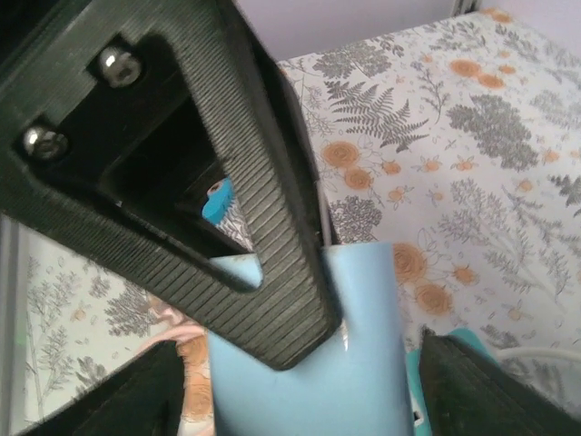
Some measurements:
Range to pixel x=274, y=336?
7.0 cm
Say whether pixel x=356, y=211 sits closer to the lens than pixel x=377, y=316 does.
no
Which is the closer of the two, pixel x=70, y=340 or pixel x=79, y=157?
pixel x=79, y=157
